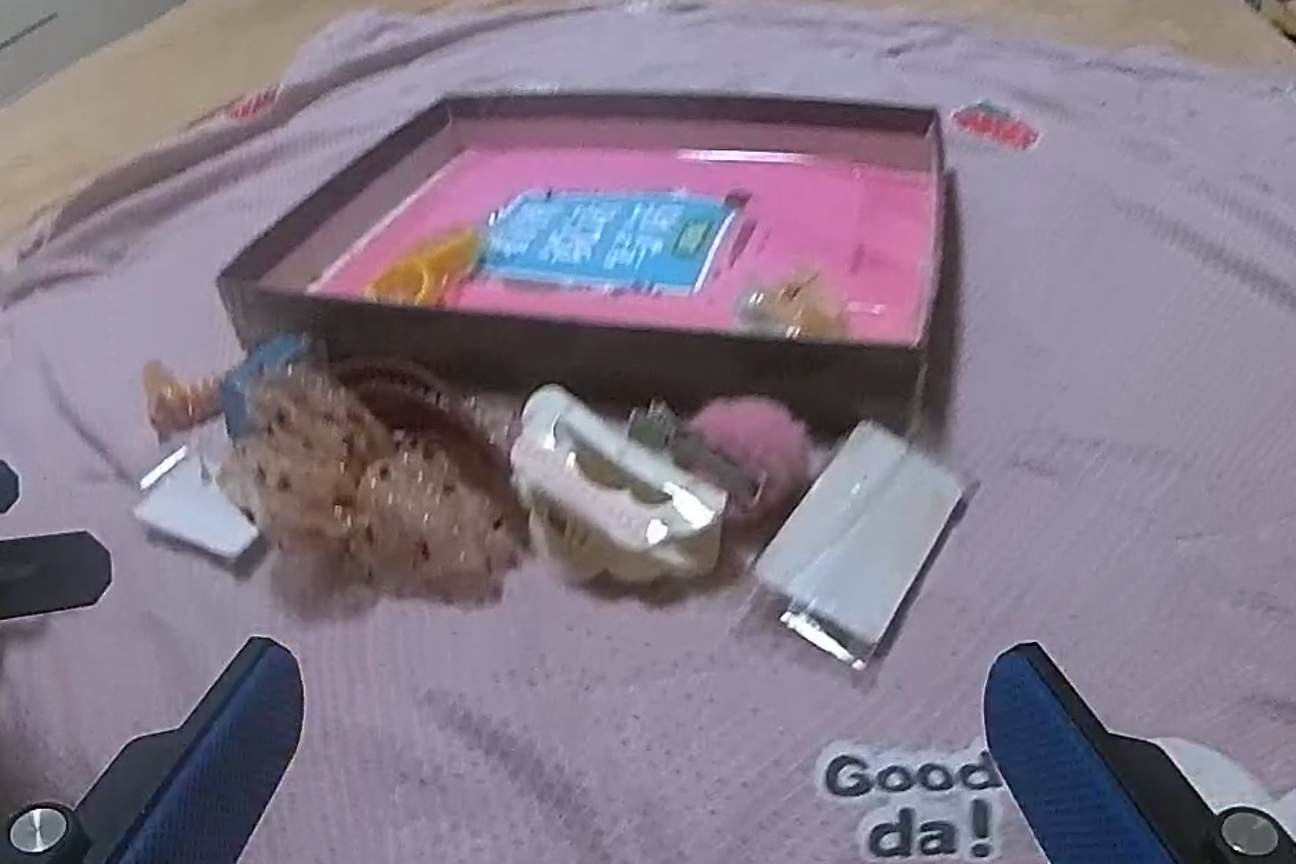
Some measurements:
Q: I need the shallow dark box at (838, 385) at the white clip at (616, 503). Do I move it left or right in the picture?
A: left
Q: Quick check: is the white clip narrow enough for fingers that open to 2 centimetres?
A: No.
